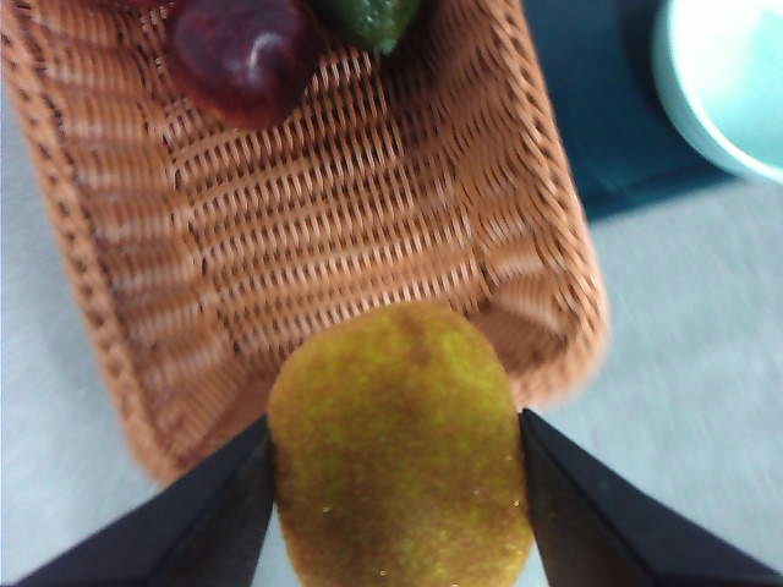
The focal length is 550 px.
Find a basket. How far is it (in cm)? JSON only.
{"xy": [319, 234], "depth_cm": 27.2}
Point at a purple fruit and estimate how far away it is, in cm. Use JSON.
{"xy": [246, 55], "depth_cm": 21.3}
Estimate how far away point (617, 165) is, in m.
0.28
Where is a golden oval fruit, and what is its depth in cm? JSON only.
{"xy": [398, 446], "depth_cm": 10.3}
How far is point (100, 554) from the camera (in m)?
0.07
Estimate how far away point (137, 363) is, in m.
0.22
